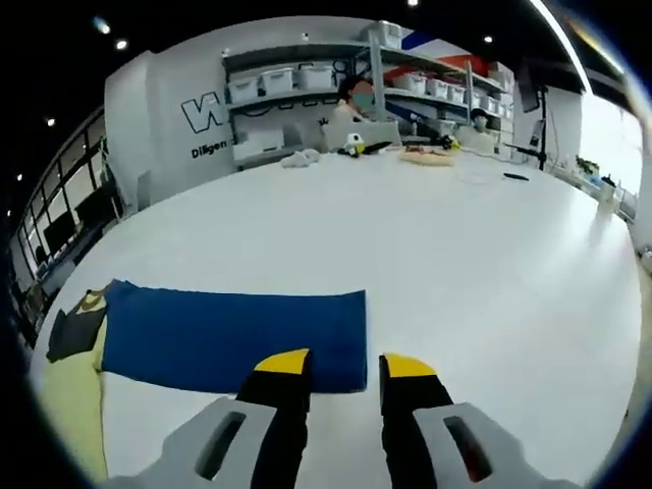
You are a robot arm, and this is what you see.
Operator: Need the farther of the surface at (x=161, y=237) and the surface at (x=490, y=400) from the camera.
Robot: The surface at (x=161, y=237).
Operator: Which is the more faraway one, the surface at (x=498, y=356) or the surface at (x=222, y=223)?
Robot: The surface at (x=222, y=223).
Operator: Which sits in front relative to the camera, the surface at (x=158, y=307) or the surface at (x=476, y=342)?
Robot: The surface at (x=476, y=342).
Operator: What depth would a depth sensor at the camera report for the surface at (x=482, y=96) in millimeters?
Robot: Roughly 2145 mm.
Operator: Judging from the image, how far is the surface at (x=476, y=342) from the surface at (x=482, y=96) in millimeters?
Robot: Roughly 3982 mm.
